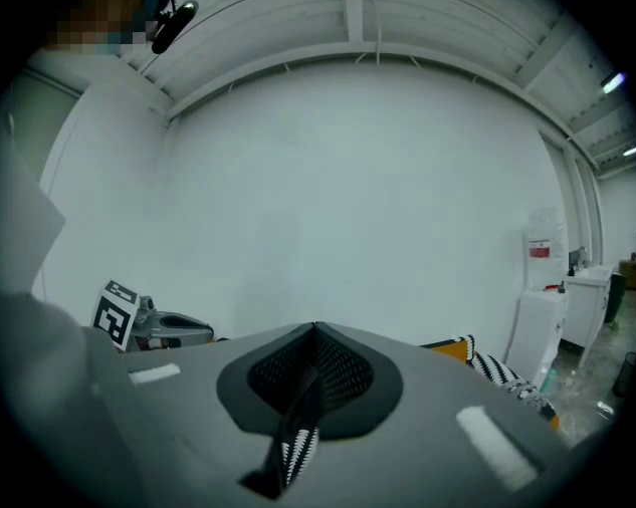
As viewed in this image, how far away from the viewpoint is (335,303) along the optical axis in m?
0.898

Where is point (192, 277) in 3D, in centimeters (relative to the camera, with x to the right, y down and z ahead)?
(-106.0, 20.3, 106.5)

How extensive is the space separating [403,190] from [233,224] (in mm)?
1159

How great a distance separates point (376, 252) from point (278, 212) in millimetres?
657

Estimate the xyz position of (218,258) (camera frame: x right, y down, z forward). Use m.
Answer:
(-0.743, 0.036, 1.020)

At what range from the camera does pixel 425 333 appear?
0.800 metres

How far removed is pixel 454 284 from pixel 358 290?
631mm

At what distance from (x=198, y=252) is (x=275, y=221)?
73.5 centimetres

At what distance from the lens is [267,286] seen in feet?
3.161

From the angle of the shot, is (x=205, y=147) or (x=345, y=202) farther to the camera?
(x=205, y=147)

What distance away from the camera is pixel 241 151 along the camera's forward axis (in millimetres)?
996

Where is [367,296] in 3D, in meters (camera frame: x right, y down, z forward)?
(0.293, 0.256, 0.866)

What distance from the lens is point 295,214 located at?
92.9 centimetres

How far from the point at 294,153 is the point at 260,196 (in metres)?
0.384

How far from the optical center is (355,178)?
0.867 m

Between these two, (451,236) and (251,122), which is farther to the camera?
(251,122)

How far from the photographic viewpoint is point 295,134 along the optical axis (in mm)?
927

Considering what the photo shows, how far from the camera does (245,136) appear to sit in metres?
0.992

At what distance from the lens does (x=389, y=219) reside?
838mm

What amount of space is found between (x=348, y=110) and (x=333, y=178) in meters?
0.601
